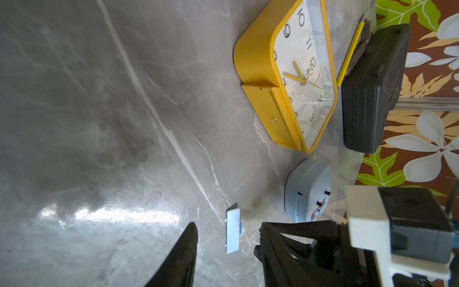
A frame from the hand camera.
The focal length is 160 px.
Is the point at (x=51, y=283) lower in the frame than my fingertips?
Yes.
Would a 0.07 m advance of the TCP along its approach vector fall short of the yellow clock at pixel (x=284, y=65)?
Yes.
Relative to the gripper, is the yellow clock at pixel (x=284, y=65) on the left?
No.
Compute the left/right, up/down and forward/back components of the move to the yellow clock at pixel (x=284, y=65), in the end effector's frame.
Right: 0.053 m, up: 0.080 m, forward: 0.105 m.
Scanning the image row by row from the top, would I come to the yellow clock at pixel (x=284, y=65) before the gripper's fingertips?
Yes.
